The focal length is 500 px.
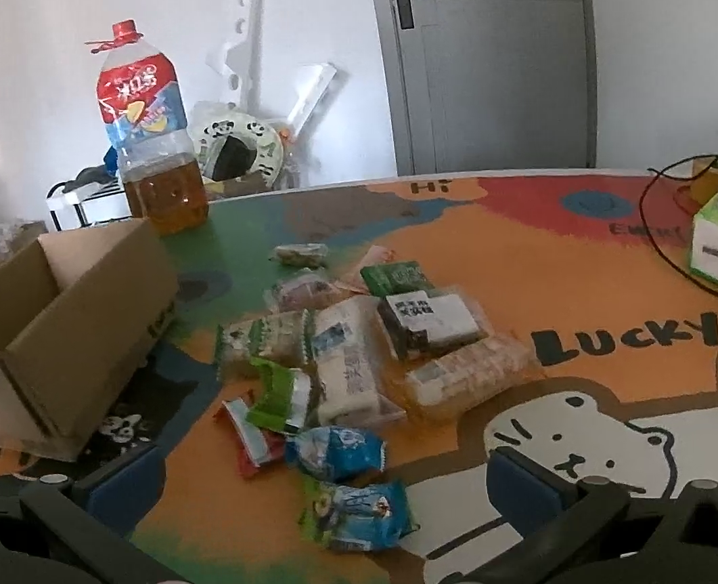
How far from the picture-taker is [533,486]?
100 mm

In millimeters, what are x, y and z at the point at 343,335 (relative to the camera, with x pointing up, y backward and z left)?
(-29, -347, 11)

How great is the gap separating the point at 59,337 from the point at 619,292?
1.442 feet

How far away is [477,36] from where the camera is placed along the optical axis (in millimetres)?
1777

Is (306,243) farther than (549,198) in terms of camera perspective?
No

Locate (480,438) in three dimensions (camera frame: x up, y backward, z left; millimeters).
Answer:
(-87, -289, -74)

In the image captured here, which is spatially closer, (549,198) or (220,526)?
(220,526)

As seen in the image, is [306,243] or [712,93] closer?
[306,243]

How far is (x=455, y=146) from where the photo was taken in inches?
79.94

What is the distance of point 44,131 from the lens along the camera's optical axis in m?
2.078

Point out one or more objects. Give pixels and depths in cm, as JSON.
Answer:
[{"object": "open empty cardboard box", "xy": [52, 349], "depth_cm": 28.2}, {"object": "blue packet", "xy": [360, 511], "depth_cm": 23.1}, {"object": "large oil bottle", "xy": [153, 152], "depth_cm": 58.9}]

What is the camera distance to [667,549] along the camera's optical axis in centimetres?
5.8

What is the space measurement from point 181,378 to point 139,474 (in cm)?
28.3

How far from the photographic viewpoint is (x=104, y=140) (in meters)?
2.098

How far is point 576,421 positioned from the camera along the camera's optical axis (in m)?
0.288

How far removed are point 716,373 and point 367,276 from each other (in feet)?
0.962

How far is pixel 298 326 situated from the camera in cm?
38.1

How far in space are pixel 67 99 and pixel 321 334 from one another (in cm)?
232.1
